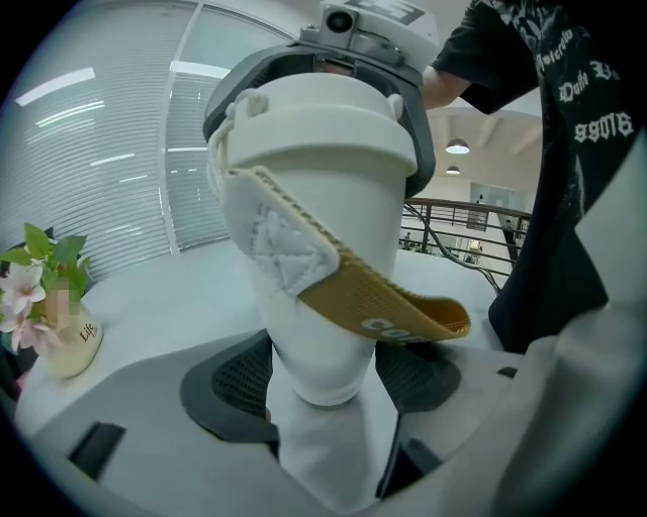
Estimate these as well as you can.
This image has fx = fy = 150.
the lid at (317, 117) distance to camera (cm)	3
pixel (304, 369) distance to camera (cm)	7
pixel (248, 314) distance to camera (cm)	21
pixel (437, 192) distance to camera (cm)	257
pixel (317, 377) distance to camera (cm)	7
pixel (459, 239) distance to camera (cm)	207
